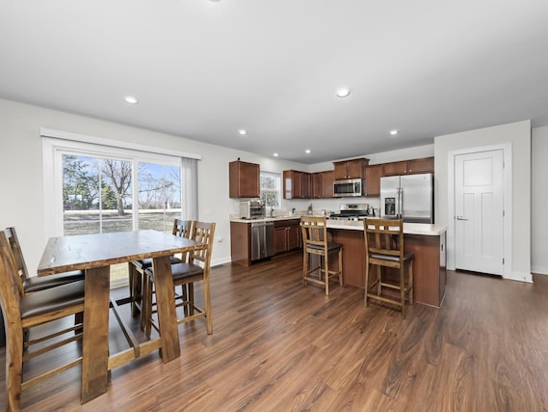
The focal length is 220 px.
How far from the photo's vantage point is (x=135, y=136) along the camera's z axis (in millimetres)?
3675

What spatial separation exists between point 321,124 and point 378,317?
2782 millimetres

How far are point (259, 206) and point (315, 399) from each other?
12.9 feet

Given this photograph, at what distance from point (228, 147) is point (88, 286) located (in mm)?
3797

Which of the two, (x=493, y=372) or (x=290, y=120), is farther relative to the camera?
(x=290, y=120)

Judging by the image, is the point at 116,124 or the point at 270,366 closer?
the point at 270,366

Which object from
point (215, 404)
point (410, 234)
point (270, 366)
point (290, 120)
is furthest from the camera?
point (290, 120)

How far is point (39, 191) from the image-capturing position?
2957 mm

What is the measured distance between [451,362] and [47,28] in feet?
12.6

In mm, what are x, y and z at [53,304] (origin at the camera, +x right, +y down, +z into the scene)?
(-1387, 622, 1484)

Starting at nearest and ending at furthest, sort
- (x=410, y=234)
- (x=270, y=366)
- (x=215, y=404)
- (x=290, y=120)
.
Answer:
(x=215, y=404) → (x=270, y=366) → (x=410, y=234) → (x=290, y=120)

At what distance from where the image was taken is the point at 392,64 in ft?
6.32

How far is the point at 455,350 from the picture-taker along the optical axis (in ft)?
5.76

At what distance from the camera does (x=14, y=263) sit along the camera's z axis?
5.29ft

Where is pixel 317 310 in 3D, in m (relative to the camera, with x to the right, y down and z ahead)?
(0.52, 1.20, 2.54)

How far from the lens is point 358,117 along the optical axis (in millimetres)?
3148

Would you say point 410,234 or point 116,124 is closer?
point 410,234

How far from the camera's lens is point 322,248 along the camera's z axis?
10.1 feet

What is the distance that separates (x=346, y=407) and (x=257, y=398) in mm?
555

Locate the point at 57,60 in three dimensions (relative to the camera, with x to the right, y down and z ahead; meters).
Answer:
(-1.84, -1.24, 2.00)

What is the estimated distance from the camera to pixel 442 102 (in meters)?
2.64

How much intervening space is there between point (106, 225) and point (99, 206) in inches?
12.0

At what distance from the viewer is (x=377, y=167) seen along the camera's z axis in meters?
5.06
